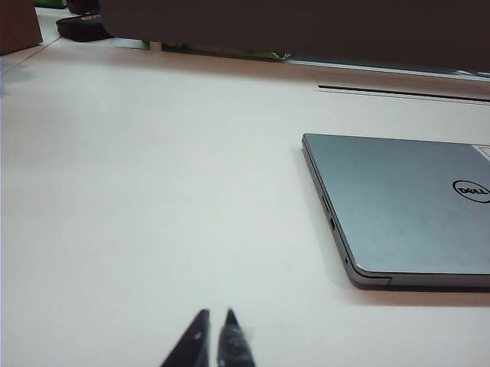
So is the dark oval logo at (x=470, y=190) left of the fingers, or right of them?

right

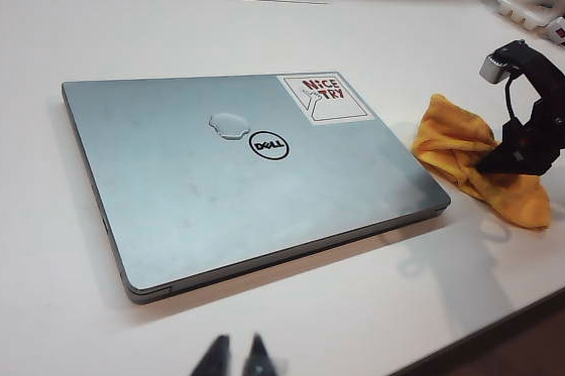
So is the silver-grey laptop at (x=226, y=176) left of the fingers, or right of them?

left

